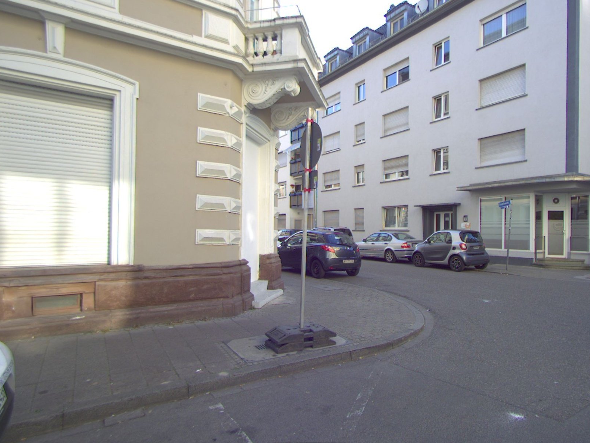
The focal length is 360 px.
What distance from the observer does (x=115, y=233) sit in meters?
5.51

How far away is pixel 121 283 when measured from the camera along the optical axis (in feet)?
17.8

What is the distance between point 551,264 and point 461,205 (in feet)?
15.1

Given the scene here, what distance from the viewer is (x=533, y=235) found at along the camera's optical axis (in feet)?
50.8

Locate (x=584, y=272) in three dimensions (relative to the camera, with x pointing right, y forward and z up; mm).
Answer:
(10401, 12486, -1751)

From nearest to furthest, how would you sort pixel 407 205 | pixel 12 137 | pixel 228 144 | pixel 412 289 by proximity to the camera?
pixel 12 137 < pixel 228 144 < pixel 412 289 < pixel 407 205

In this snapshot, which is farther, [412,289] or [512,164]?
[512,164]

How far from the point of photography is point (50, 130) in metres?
5.34

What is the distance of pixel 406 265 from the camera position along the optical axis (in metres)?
14.1

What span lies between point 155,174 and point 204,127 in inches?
44.0

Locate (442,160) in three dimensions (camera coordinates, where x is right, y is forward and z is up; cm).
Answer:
(861, 2074, 341)

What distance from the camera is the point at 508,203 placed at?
51.2 ft

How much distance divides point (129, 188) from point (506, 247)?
15529 mm

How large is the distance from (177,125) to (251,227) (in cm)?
291

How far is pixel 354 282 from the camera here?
389 inches

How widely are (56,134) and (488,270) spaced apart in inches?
523

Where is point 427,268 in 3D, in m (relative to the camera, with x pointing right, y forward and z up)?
(4.82, 12.90, -1.65)

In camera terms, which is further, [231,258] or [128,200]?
[231,258]

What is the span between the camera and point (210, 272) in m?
6.09

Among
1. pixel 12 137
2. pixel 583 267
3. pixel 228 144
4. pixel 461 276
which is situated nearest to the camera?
pixel 12 137

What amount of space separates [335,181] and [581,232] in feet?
51.8

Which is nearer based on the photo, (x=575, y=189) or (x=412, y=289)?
(x=412, y=289)

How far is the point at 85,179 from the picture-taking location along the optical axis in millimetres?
5577
